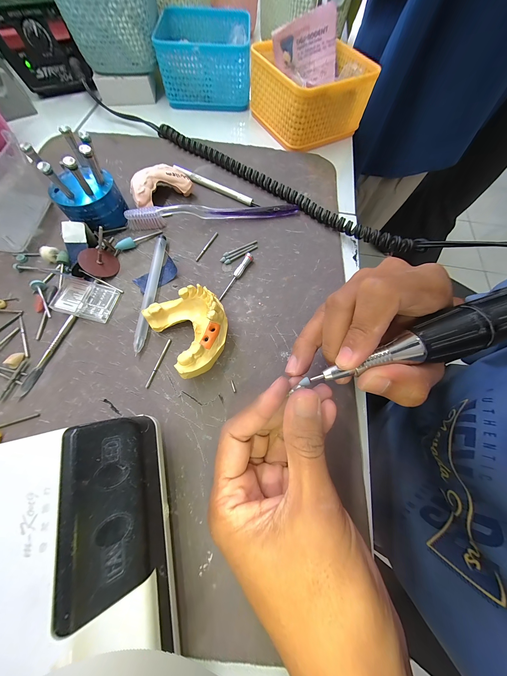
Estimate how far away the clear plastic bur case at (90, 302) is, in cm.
19.6
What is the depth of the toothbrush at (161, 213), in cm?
23.8
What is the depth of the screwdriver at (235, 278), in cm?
21.4
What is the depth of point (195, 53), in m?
0.299
